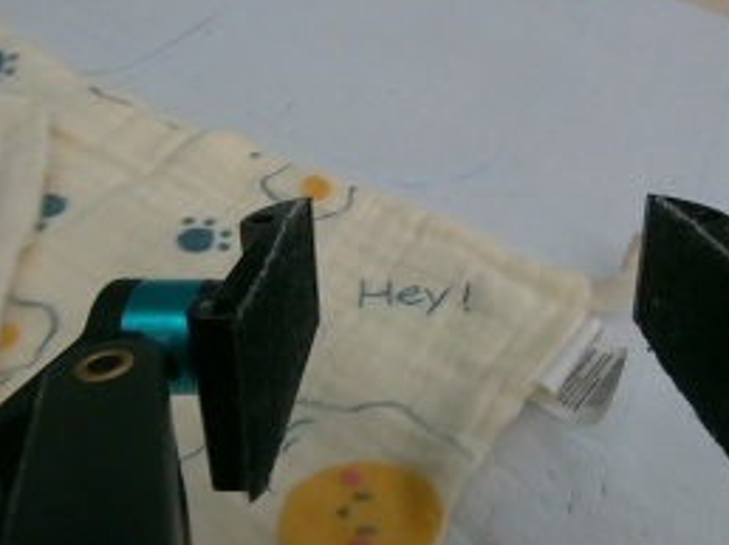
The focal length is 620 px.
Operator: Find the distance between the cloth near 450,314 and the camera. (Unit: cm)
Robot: 18.1 cm
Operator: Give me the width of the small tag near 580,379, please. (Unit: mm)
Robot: 17 mm
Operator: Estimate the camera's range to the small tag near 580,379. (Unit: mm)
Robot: 173 mm
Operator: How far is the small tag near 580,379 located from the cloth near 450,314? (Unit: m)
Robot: 0.041 m
